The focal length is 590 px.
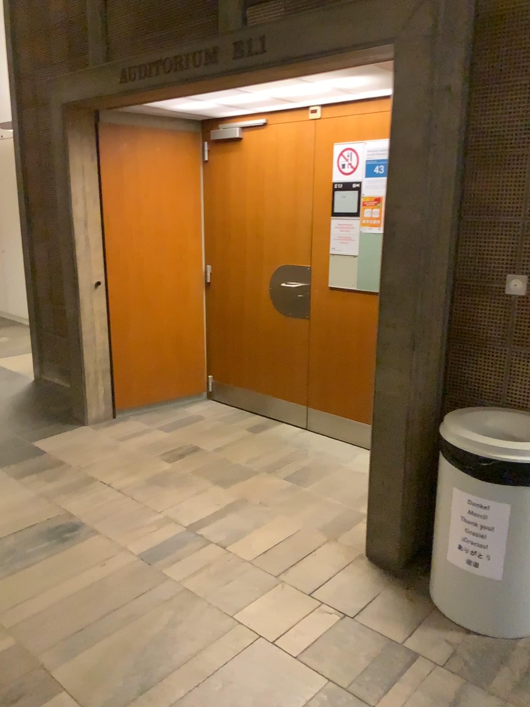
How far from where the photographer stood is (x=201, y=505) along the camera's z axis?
119 inches

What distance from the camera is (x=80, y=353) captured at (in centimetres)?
400

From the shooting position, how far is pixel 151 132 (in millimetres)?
3998

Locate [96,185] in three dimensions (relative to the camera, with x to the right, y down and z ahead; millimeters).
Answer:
(-1097, -1054, 3846)

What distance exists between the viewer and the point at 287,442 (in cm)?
390

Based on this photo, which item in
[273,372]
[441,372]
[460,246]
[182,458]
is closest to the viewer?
[460,246]

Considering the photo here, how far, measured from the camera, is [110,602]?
2262 millimetres

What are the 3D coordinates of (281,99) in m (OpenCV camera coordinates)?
(0.10, -1.39, 3.31)

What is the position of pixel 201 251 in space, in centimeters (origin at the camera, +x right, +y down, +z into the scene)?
(-48, -72, 450)

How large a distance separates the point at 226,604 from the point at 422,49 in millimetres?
2178

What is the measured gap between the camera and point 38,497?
3.07 m

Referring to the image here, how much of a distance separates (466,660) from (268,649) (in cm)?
68

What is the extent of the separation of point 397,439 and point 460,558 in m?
0.49

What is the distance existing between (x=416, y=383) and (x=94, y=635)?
5.08 ft

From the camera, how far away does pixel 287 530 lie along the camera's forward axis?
2809 mm

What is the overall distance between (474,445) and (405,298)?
611 mm

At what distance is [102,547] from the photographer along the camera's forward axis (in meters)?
2.63

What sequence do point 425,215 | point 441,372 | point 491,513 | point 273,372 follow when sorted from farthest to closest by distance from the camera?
1. point 273,372
2. point 441,372
3. point 425,215
4. point 491,513

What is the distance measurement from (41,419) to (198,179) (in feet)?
6.85

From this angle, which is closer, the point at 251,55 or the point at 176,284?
the point at 251,55

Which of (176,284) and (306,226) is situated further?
(176,284)

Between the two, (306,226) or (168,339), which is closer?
(306,226)

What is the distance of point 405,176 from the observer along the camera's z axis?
2.18 metres
